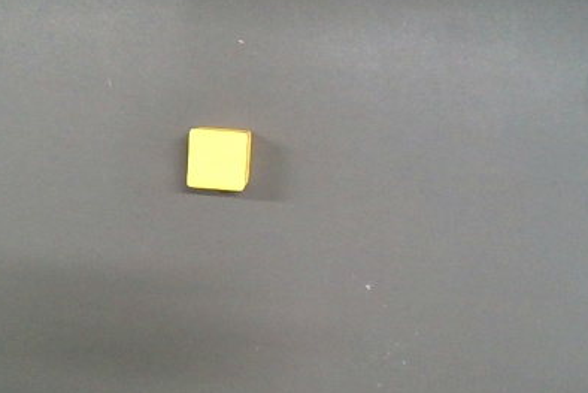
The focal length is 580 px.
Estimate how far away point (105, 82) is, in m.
0.537
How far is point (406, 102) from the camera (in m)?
0.520
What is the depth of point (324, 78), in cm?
52.2
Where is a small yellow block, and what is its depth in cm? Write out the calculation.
Location: (218, 162)
Edges: (189, 157), (250, 160)
Size in pixels = √((250 - 189)² + (160 - 157)²) = 61 px
Actual size ≈ 5.2 cm
Depth = focal length × actual size / size in pixels = 580 × 5.2 / 61 = 49.4 cm
